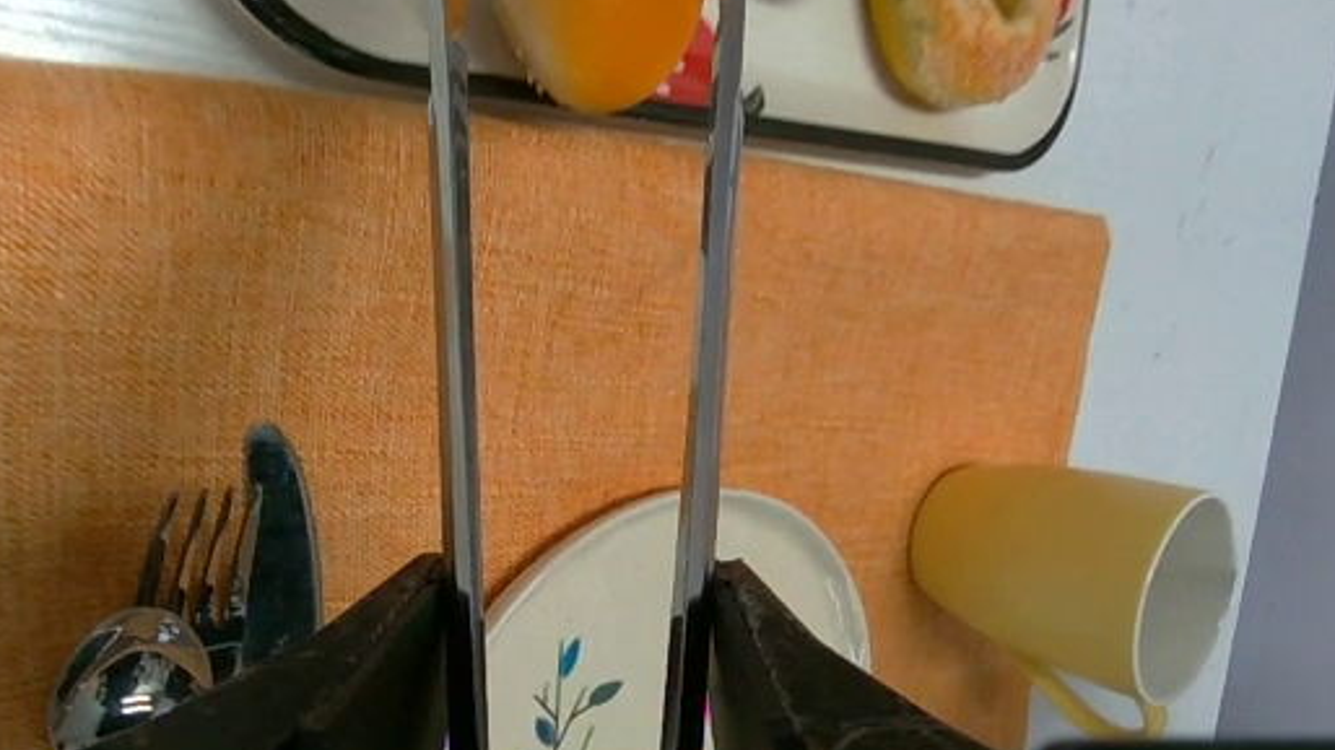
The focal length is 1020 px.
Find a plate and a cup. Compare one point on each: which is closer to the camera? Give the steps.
Plate: at (575, 631), depth ~ 31.4 cm
Cup: at (1099, 574), depth ~ 35.6 cm
Comparison: 31.4 < 35.6
Closer: plate
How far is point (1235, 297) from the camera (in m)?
0.591
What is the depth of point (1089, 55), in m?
0.444
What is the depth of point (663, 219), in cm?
30.3
